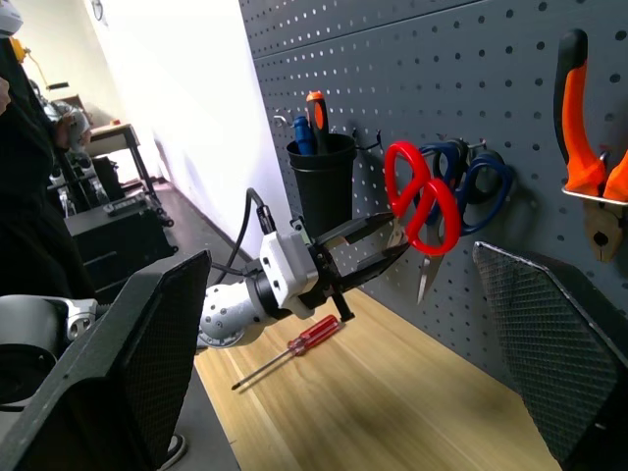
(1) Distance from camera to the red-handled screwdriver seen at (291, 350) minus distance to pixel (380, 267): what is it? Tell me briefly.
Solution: Roughly 19.4 centimetres farther from the camera.
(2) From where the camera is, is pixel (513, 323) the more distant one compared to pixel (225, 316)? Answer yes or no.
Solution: No.
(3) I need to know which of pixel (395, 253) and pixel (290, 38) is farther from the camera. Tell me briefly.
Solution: Pixel (290, 38), I'd say.
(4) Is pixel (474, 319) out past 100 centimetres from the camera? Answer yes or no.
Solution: No.
